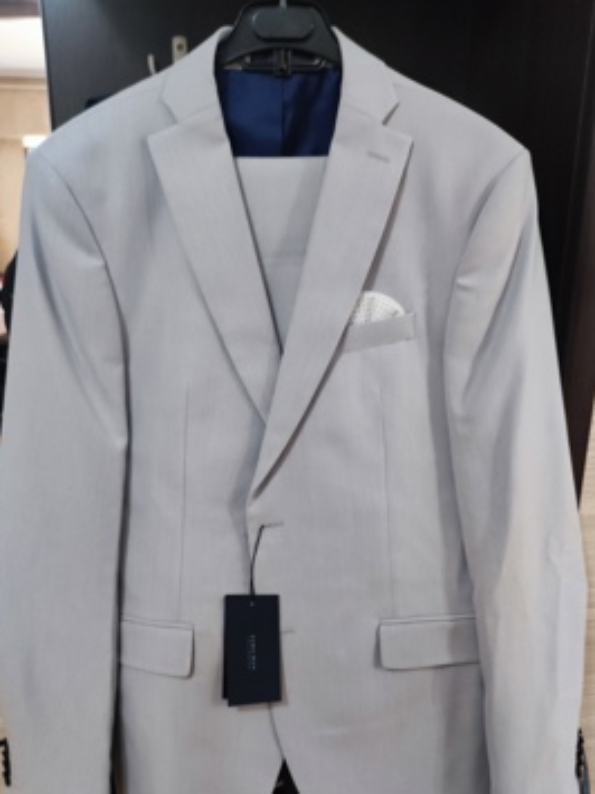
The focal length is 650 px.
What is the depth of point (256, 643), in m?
0.60
